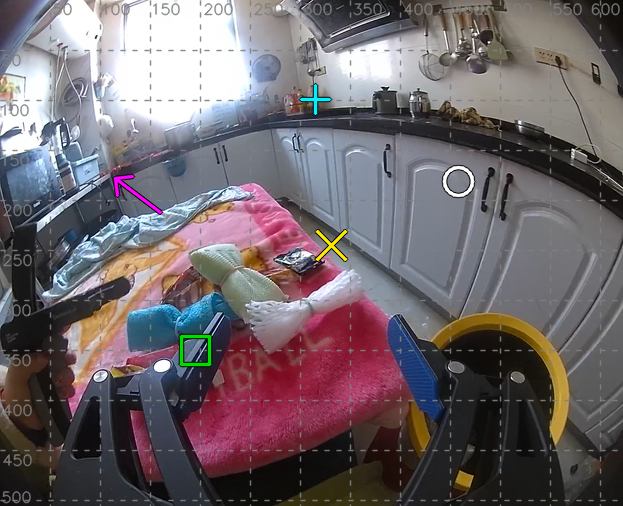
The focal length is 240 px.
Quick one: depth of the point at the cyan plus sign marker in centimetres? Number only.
182.1
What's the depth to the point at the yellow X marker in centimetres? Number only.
144.7
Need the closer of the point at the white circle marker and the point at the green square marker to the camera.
point at the green square marker
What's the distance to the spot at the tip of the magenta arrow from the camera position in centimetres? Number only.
123.9
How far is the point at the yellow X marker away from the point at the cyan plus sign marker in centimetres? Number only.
140.2
